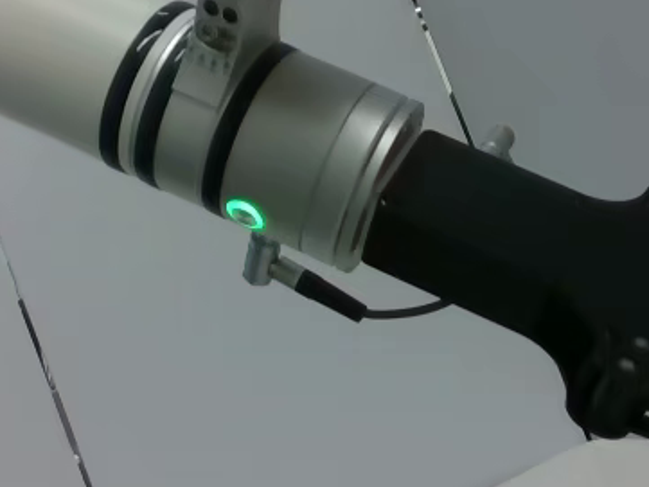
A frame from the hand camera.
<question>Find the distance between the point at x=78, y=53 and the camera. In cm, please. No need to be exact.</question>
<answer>34 cm</answer>
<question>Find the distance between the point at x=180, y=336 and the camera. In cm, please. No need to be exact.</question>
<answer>87 cm</answer>
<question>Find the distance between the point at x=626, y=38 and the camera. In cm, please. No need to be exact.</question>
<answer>74 cm</answer>
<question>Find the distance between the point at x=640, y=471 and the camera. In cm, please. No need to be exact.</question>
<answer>80 cm</answer>
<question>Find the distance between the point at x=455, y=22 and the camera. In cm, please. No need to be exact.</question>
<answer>91 cm</answer>
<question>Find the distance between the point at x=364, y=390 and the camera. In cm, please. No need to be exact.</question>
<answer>90 cm</answer>
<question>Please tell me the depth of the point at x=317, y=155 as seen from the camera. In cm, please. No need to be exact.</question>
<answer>33 cm</answer>
